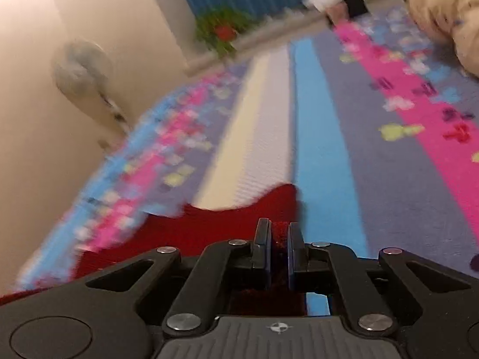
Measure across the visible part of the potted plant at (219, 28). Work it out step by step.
Actual span ≈ 32.9 cm
Edge pixels: (208, 46), (234, 8)
Span in the image = √((234 - 208)² + (46 - 8)²) = 46 px
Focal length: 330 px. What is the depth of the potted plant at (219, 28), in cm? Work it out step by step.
Depth = focal length × actual span / span in the image = 330 × 32.9 / 46 = 236.0 cm
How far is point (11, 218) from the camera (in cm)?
129.0
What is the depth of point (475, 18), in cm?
51.4
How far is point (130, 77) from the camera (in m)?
2.162
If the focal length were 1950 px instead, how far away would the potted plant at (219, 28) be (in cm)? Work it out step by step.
Depth = focal length × actual span / span in the image = 1950 × 32.9 / 46 = 1394.7 cm
